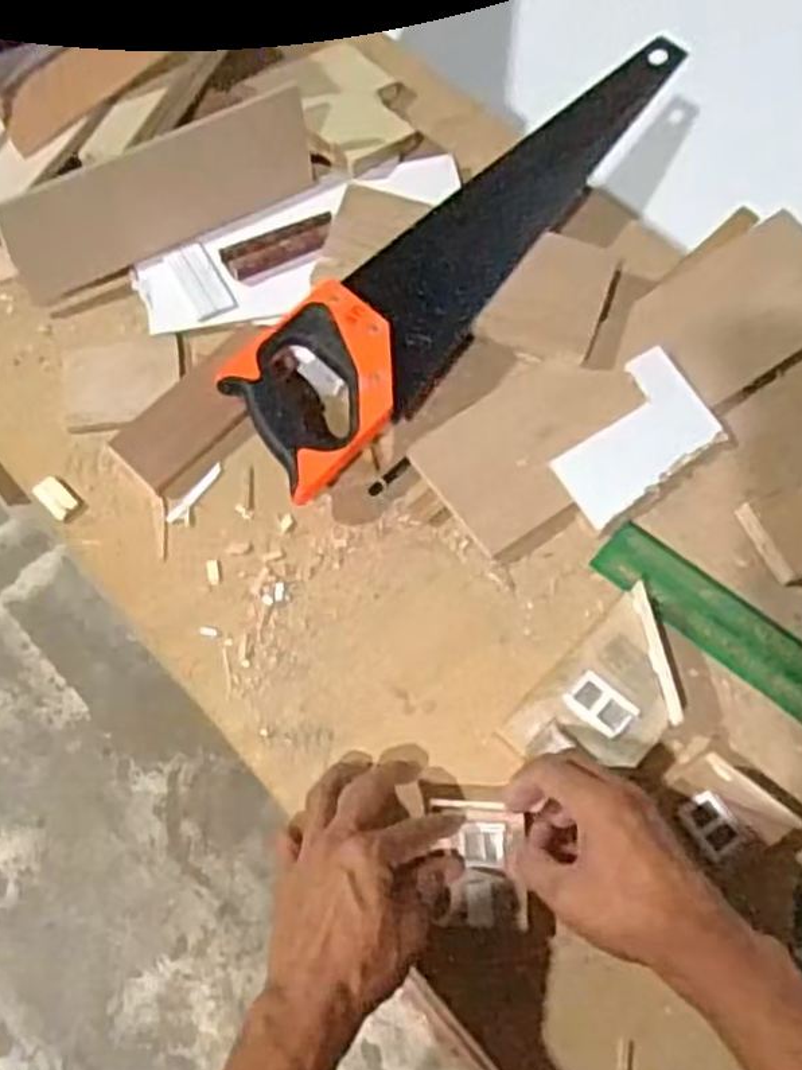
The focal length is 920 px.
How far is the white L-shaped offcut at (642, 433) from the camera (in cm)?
68.3
